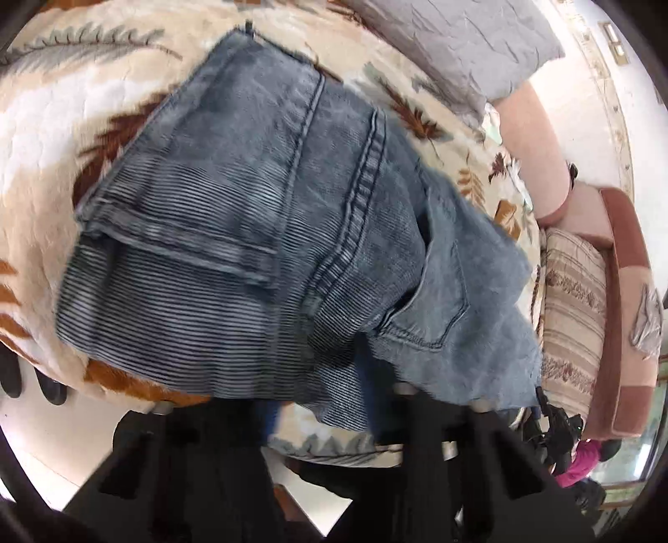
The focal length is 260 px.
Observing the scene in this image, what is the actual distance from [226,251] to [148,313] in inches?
1.51

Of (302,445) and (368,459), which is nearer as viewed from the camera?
(302,445)

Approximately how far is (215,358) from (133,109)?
0.14m

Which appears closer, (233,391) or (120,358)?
(120,358)

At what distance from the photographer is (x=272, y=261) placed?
0.10 meters

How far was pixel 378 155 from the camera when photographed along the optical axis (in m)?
0.12

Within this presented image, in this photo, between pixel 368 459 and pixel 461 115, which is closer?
pixel 368 459

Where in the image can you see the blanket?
(63, 125)

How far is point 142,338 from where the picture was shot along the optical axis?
75 millimetres

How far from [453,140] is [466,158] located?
1.59 inches

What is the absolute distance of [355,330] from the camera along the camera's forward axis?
4.63 inches

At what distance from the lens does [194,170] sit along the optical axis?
0.09 m

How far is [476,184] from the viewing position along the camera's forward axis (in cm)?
33.3

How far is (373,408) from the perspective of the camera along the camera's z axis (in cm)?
7.7

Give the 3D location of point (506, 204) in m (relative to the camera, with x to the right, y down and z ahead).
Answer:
(0.385, -0.146, 0.419)

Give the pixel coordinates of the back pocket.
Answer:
[434, 301]

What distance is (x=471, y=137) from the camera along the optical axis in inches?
14.05

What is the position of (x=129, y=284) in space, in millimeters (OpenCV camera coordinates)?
(-71, 4, 75)

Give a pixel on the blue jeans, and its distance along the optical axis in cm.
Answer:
[259,226], 9.9 cm

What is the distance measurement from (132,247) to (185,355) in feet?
0.15
